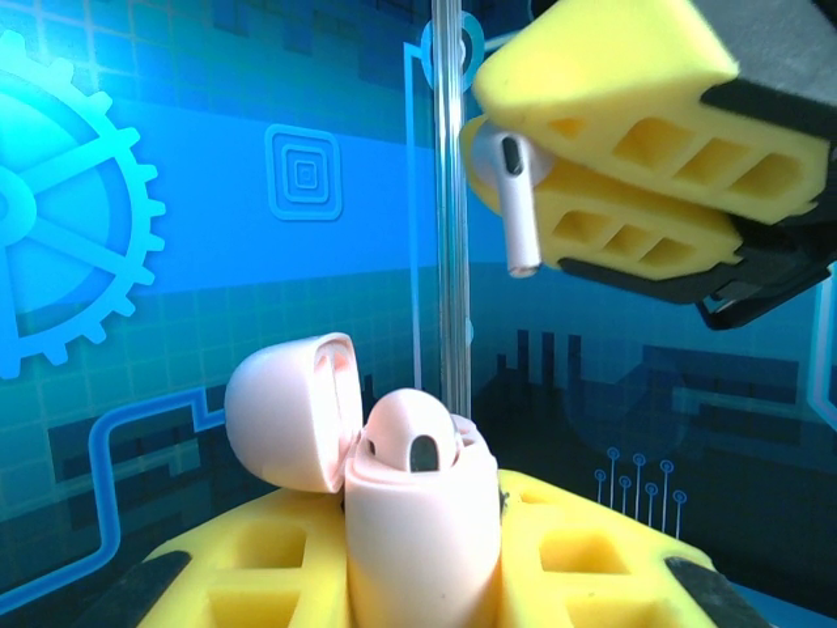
> Is the lid small enough across to fit a 2 inches opening?
Yes.
> How much distance separates the camera from the lid? Roughly is fine.
3 inches.
